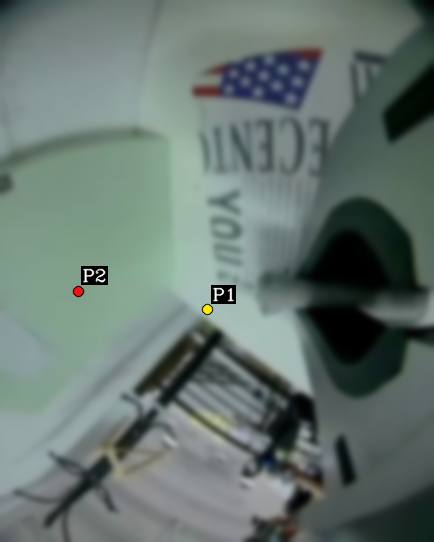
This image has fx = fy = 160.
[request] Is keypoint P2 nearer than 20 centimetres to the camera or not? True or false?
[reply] True
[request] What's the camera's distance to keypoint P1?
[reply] 28.2 centimetres
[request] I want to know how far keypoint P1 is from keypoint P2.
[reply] 20.2 centimetres
